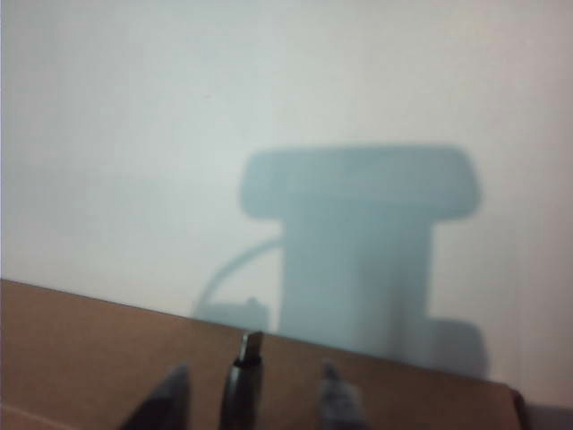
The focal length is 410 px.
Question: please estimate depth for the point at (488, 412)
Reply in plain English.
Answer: It's about 132 millimetres away.

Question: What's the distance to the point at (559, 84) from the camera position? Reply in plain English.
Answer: It's about 122 millimetres away.

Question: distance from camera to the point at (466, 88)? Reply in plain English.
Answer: Close to 130 millimetres.

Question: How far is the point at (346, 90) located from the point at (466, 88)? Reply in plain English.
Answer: Around 39 millimetres, point to point.

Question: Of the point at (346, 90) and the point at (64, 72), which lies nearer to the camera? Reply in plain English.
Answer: Should be the point at (346, 90).

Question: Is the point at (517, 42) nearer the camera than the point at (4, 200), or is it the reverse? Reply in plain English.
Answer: The point at (517, 42), it seems.

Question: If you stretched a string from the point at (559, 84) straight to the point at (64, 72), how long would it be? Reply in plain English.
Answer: Just about 187 millimetres.

